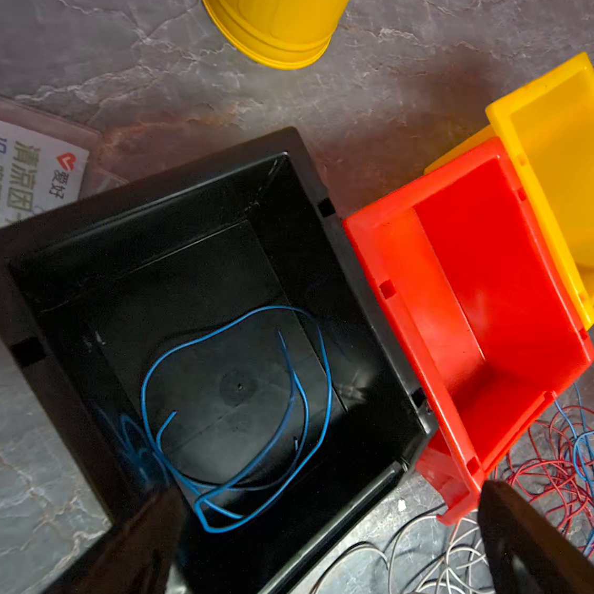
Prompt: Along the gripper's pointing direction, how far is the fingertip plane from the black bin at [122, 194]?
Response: The black bin at [122, 194]: 2.4 in.

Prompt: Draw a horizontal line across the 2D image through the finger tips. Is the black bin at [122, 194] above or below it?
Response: In the 2D image, the black bin at [122, 194] is above the finger tips.

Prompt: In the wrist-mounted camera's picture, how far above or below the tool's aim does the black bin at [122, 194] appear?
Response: Target offset 2.5 in up.

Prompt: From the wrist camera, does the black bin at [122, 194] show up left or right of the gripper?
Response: Confirmed: left.

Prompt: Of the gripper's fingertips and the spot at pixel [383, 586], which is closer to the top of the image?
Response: The gripper's fingertips are nearer the top of the image than the spot at pixel [383, 586].

